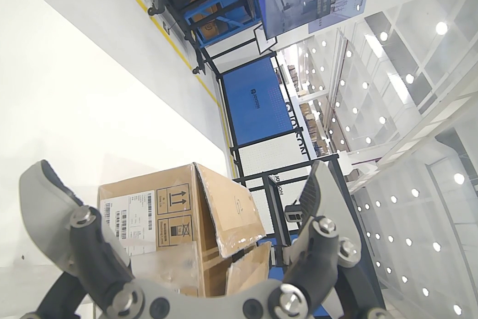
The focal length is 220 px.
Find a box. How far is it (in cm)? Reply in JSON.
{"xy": [164, 210], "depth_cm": 26.5}
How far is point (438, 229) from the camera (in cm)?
395.9
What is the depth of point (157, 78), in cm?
199.7
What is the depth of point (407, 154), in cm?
435.9
